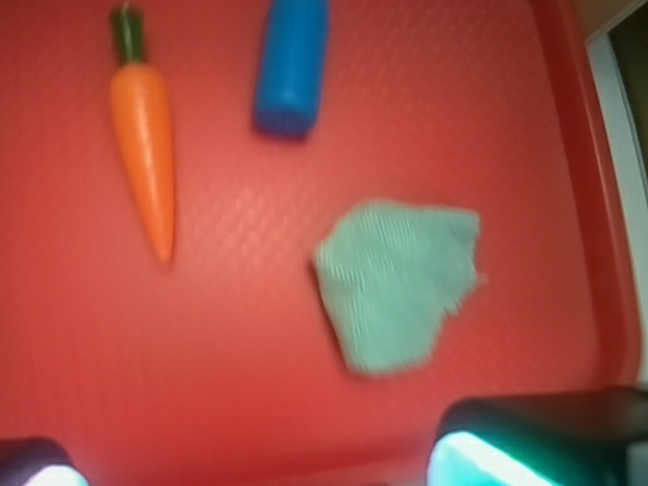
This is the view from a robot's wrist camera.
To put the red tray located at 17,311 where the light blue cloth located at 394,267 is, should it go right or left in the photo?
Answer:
right
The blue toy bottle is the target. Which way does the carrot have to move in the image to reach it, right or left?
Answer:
right
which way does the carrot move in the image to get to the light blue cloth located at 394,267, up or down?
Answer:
down
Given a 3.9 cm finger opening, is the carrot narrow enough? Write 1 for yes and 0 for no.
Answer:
1
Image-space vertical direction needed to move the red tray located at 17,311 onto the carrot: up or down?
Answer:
up
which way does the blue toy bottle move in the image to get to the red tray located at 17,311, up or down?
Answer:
down
